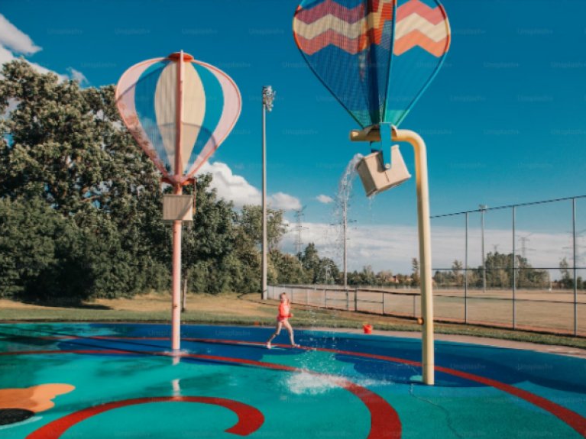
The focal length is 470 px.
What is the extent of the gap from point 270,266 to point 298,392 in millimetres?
53690

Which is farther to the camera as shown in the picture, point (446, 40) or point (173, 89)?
point (173, 89)

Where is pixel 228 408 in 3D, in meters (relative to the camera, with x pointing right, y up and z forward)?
(-1.05, -3.09, 7.65)

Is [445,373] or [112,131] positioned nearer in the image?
[445,373]

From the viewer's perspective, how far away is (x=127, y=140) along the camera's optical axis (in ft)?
130

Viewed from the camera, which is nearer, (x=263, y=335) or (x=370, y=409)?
(x=370, y=409)

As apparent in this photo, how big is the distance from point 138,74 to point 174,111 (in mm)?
1348

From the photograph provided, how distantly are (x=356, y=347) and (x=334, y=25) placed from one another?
9291mm

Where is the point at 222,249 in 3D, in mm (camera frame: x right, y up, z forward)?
(-4166, -1769, 27803)

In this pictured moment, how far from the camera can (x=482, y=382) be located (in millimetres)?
9573

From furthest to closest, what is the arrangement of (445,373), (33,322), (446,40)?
(33,322)
(445,373)
(446,40)

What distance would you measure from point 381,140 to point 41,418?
23.8 feet

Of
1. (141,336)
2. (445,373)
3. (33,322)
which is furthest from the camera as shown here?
(33,322)

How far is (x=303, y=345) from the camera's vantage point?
14.2 metres

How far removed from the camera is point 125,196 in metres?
38.6

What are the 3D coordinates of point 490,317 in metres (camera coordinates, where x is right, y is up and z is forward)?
(12.22, -6.06, 28.80)

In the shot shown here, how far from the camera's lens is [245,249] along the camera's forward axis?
6132cm

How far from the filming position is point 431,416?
7.23m

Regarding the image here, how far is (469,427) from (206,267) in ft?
129

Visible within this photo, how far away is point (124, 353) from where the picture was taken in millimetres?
12532

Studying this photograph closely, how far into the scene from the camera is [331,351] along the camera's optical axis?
1310cm

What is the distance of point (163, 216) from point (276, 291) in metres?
29.6

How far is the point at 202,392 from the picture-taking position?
8.60 m
